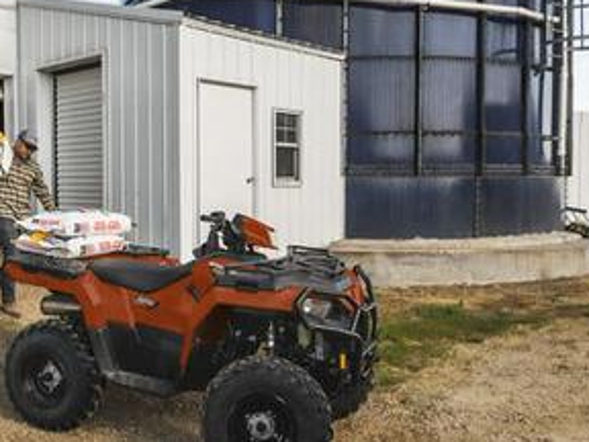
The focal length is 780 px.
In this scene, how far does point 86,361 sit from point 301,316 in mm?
1613

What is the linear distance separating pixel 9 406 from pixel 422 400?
3.13 meters

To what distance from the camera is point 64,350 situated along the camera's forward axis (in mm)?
4955

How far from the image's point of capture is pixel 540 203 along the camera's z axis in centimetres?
1470

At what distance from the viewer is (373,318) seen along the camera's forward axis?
4893mm

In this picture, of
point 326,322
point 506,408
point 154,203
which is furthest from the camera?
point 154,203

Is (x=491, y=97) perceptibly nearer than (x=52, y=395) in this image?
No

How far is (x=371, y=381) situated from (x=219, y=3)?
9765mm

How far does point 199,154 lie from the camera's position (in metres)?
9.99

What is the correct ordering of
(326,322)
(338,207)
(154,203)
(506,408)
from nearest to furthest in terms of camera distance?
1. (326,322)
2. (506,408)
3. (154,203)
4. (338,207)

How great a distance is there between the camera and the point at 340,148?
42.2ft

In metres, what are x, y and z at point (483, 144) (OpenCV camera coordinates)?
(3.05, -1.24, 13.75)

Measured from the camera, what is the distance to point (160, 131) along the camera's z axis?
9778 millimetres

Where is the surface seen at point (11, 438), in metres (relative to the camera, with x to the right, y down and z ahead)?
(-1.85, 1.43, 4.83)

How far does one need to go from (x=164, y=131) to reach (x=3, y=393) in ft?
15.4

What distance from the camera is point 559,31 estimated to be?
14.9 meters

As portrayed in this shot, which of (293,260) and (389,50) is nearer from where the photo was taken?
(293,260)

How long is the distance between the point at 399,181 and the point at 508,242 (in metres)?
2.07

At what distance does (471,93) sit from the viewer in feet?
44.9

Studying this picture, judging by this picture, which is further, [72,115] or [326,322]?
[72,115]

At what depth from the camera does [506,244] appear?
1330cm

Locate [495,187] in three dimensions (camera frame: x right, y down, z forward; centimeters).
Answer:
(329, -53, 1387)

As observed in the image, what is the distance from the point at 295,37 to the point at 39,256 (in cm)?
877
